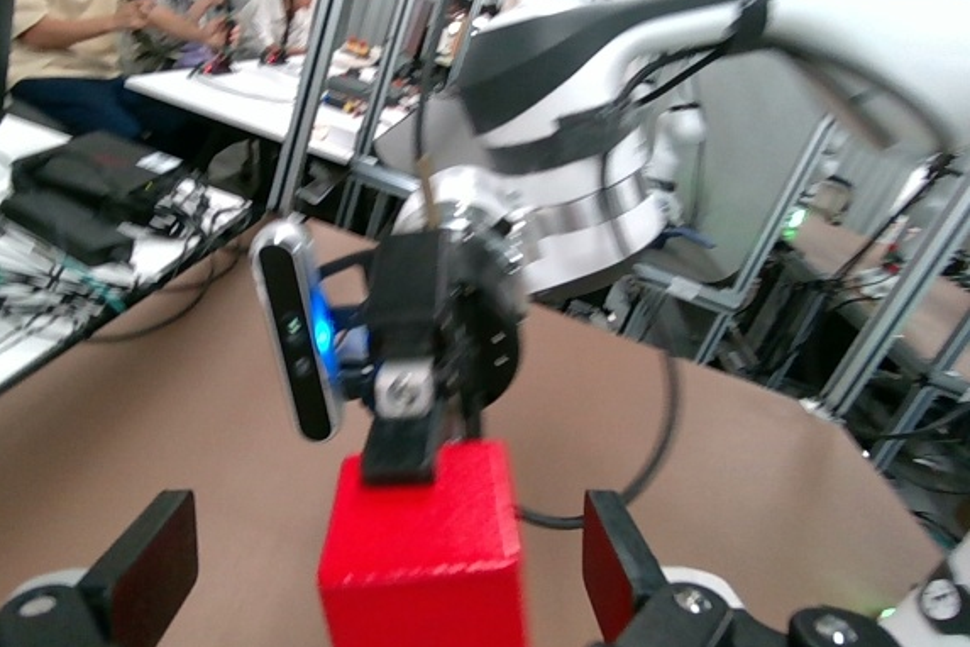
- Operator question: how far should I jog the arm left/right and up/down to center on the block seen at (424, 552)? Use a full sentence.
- The move is 0.7 cm to the right and 5.9 cm down.
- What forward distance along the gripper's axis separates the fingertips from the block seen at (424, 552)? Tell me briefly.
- Roughly 8.3 cm ahead of the tips.
